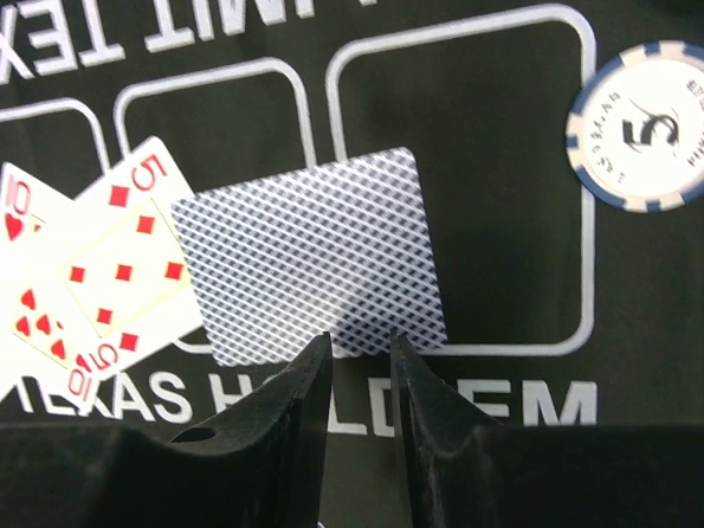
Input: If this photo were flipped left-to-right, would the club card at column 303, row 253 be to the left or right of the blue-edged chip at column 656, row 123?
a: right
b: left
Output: a
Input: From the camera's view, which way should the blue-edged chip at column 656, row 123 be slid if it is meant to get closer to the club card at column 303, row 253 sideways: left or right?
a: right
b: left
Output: b
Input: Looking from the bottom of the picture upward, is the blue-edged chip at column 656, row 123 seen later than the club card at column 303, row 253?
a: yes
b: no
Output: a
